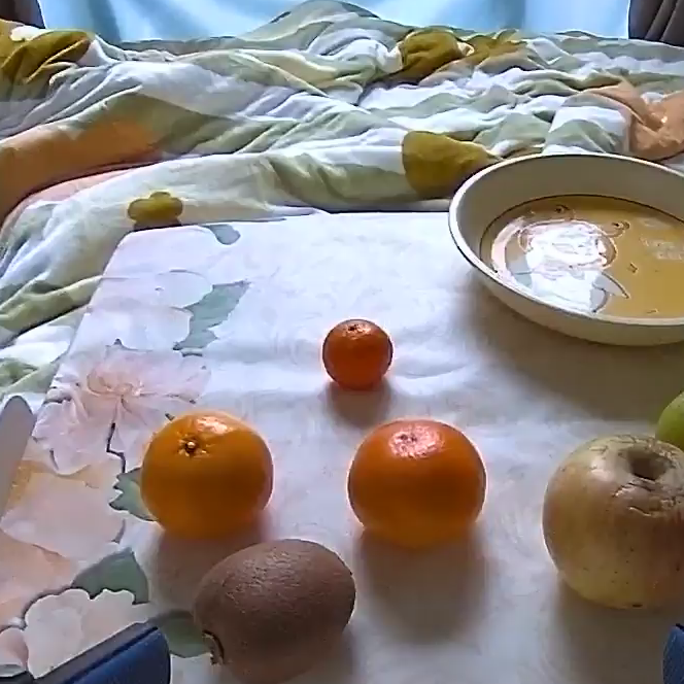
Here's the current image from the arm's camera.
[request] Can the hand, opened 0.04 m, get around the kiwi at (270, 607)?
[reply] Nope.
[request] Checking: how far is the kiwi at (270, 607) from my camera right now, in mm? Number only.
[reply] 270
